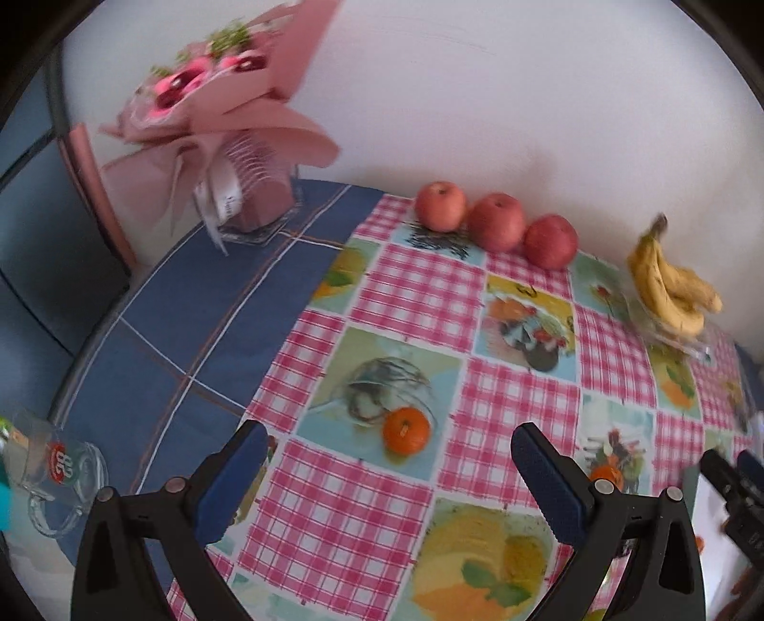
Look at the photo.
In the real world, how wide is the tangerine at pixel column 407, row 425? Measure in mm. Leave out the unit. 36
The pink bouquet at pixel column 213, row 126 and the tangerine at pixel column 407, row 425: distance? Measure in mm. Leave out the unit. 297
